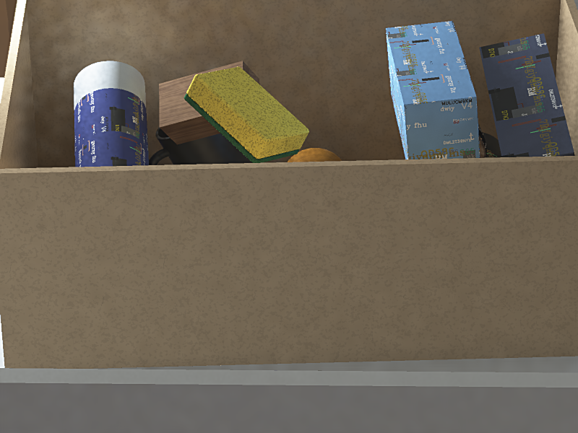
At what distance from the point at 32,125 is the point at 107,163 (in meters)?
0.22

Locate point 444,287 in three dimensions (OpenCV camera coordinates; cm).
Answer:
(15.0, 6.9, 206.9)

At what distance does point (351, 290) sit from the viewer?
6.781 feet

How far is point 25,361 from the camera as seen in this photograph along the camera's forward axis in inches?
82.42

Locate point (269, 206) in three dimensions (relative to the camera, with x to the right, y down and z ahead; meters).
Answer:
(-0.018, -0.010, 2.017)

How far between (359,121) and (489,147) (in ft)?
0.55

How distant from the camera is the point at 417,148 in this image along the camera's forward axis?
208.1 centimetres

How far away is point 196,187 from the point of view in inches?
78.87

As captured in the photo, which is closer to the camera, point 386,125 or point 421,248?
point 421,248

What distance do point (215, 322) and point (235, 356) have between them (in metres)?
0.04

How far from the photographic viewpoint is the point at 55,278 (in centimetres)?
204.7

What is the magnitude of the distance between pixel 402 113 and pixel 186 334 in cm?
30.1

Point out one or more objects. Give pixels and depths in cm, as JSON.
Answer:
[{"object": "box", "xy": [432, 92], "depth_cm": 207.8}]

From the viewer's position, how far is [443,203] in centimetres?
202.3

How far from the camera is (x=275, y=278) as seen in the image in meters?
2.06

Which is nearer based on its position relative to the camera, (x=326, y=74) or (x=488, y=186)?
(x=488, y=186)

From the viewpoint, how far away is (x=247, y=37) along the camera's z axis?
2359mm
